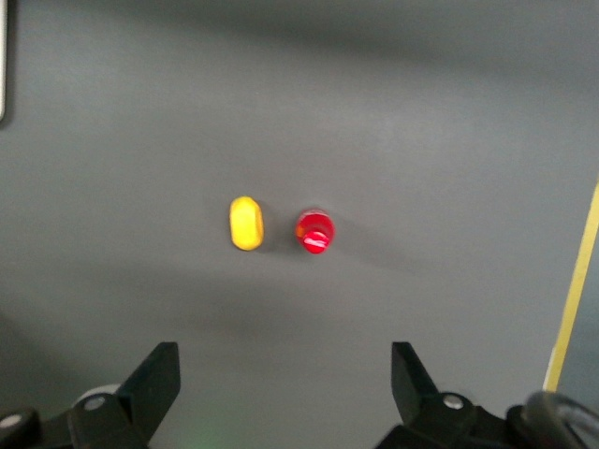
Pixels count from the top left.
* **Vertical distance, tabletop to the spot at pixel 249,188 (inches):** 0.0
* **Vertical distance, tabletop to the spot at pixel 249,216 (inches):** 1.8
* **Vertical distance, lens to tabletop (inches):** 22.6
